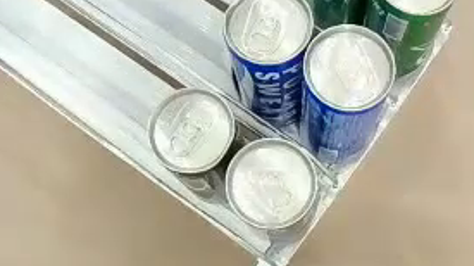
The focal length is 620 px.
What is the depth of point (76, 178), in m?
0.49
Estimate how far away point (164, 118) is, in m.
0.36
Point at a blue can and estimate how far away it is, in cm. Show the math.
Location: (269, 25)
Opposite edges: (229, 49), (302, 59)
Span in pixels = sqrt((302 - 229)^2 + (59 - 49)^2) = 74 px
Real span: about 4.2 cm
Depth = focal length * real span / span in pixels = 620 * 4.2 / 74 = 35.2 cm
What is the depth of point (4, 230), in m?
0.49
